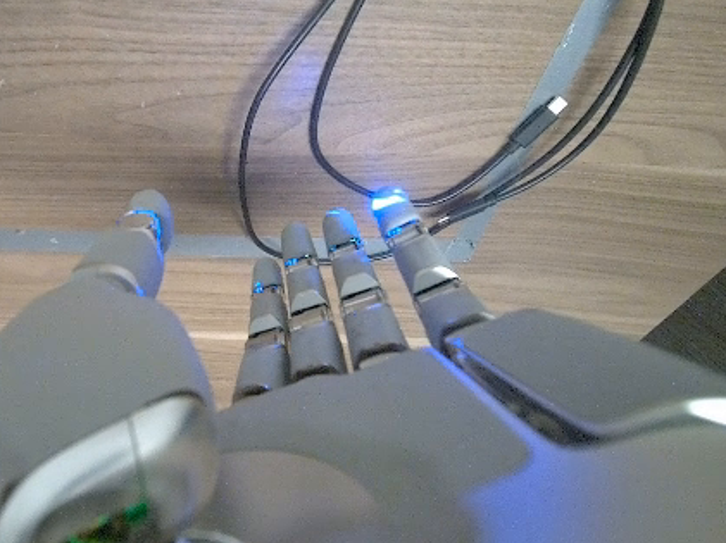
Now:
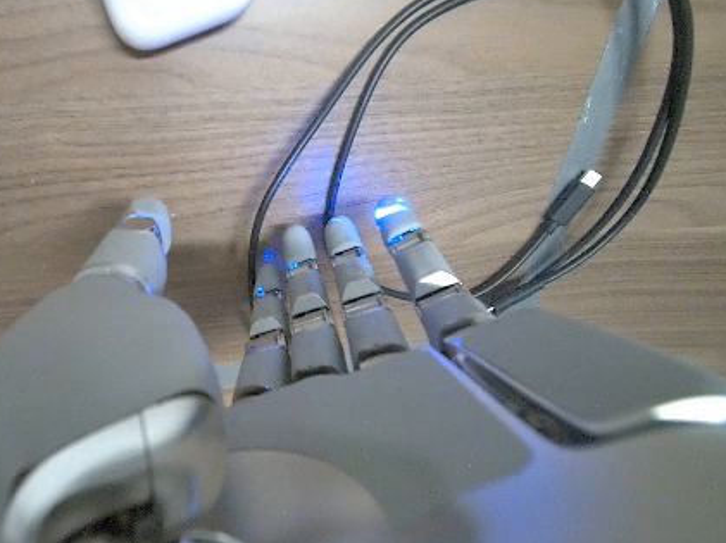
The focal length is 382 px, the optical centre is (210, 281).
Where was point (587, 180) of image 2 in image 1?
[553, 106]
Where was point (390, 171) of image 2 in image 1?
[375, 75]
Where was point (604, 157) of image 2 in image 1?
[575, 86]
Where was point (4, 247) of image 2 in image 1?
[31, 105]
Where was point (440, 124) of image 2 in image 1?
[427, 35]
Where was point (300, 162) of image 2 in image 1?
[295, 57]
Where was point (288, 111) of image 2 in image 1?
[290, 4]
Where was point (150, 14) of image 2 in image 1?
out of view
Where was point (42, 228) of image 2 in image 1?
[63, 92]
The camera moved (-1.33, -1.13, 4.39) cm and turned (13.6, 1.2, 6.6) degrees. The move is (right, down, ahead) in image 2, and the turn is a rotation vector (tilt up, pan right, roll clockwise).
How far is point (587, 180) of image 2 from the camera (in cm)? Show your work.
In image 1: (553, 106)
Lens distortion: small, but non-square pixels can throw off triangulation
Depth ≈ 20.4 cm
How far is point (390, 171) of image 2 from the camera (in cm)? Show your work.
In image 1: (375, 75)
Lens distortion: small, but non-square pixels can throw off triangulation
Depth ≈ 19.7 cm
